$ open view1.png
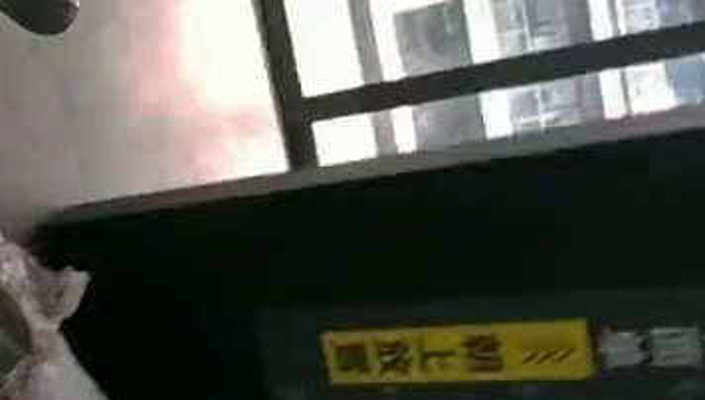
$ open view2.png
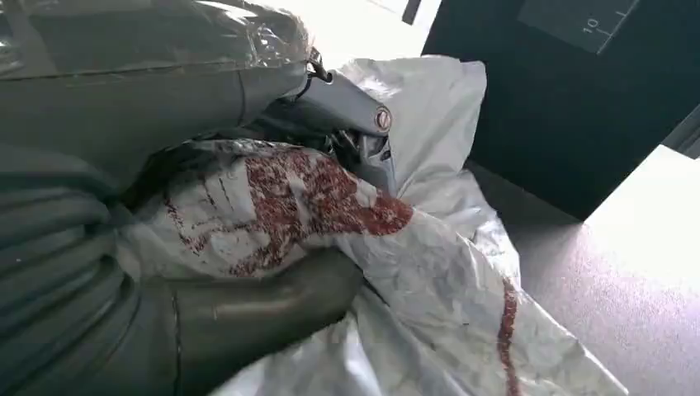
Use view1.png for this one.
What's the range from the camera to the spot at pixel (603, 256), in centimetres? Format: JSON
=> {"answer_cm": 31.3}
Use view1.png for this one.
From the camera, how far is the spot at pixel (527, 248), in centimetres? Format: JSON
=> {"answer_cm": 31.9}
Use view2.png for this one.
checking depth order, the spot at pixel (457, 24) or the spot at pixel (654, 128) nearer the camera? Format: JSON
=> {"answer": "spot at pixel (654, 128)"}
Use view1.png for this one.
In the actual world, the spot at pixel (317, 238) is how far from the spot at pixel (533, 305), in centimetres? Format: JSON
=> {"answer_cm": 8.2}
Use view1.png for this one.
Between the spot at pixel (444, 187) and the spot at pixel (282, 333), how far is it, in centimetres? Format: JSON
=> {"answer_cm": 9.0}
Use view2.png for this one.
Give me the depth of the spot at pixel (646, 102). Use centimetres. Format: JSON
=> {"answer_cm": 19.2}
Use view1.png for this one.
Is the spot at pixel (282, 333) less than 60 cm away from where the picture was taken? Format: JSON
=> {"answer": true}
